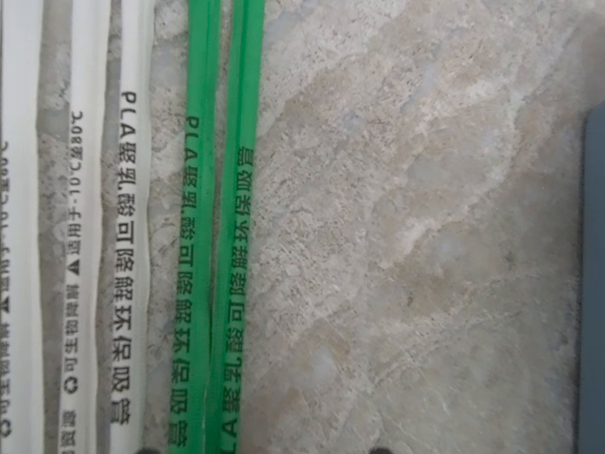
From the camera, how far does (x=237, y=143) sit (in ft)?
0.46

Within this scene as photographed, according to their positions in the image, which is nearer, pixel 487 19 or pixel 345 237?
pixel 345 237

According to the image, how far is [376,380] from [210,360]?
54 millimetres

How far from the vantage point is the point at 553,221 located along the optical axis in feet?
0.58

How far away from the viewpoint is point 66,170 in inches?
4.95

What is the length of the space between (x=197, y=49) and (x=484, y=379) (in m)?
0.14

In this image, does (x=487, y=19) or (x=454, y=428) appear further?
(x=487, y=19)

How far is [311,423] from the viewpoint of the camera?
0.438 feet

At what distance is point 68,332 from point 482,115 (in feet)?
0.54

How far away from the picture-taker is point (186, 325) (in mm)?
123

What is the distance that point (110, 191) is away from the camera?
130 millimetres

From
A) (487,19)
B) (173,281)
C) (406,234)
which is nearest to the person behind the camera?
(173,281)

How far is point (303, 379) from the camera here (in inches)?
5.34

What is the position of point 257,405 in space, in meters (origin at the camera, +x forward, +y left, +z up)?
(0.130, 0.014, -0.050)

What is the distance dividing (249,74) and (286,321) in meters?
0.08

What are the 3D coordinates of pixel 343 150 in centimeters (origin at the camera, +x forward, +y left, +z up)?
(15.6, -1.4, 2.5)

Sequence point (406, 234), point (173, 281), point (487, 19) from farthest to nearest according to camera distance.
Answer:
1. point (487, 19)
2. point (406, 234)
3. point (173, 281)

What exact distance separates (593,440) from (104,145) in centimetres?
18.2

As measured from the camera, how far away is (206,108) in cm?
14.0

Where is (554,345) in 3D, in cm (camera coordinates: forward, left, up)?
(16.6, -9.0, -4.0)

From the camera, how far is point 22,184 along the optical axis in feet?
0.39

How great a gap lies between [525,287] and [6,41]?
19.1 cm

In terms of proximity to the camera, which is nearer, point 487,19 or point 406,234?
point 406,234
